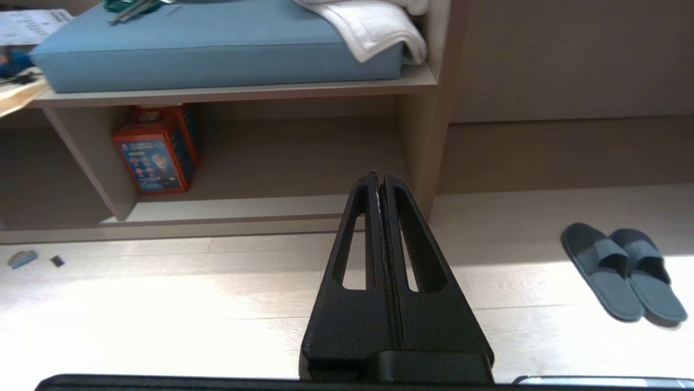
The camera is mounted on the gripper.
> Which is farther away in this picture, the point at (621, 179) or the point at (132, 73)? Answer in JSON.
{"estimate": "point at (621, 179)"}
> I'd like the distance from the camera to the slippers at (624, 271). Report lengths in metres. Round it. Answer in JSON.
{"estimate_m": 0.84}
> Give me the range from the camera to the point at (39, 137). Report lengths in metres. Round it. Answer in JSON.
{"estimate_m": 1.22}
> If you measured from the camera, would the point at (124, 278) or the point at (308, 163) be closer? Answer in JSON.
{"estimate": "point at (124, 278)"}
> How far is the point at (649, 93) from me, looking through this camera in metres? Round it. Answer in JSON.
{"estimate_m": 1.30}
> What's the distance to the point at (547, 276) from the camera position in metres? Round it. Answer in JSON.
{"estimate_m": 0.87}
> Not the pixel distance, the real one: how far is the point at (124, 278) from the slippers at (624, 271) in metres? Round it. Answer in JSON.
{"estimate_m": 1.23}
